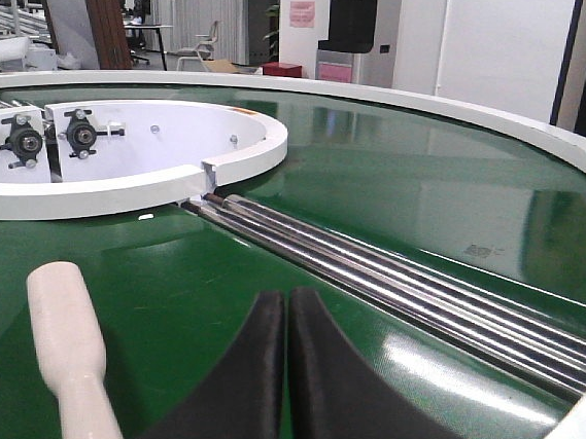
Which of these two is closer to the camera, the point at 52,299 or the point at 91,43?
the point at 52,299

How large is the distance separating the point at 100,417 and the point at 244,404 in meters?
0.199

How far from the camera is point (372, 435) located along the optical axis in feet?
0.230

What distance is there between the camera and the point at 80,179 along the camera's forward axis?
1103 mm

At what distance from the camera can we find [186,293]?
471 millimetres

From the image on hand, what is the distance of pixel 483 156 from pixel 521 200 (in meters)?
0.235

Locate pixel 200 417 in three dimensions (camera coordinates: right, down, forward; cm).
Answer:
(-1.4, 2.9, 7.6)

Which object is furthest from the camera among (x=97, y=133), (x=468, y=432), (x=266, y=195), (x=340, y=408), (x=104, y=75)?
(x=104, y=75)

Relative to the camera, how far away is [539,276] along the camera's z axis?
1.755 ft

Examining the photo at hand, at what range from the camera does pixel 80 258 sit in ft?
1.712

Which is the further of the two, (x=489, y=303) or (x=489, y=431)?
(x=489, y=303)

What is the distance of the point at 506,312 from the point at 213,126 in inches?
30.80

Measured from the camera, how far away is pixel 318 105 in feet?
4.548

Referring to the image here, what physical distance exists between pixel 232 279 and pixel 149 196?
0.202 metres

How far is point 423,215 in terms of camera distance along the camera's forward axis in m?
0.678

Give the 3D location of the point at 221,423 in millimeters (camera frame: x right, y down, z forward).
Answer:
(-10, 29, 74)

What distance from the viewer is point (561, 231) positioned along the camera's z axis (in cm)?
63.6

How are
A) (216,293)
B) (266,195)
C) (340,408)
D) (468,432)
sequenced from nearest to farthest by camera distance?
(340,408) < (468,432) < (216,293) < (266,195)

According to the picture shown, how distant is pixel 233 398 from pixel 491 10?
372.2 centimetres

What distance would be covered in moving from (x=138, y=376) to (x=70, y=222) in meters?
0.294

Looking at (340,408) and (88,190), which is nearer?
(340,408)

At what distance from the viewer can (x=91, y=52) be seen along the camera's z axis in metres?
2.009

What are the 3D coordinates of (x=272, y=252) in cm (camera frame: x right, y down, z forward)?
(-2.3, 3.6, 55.8)
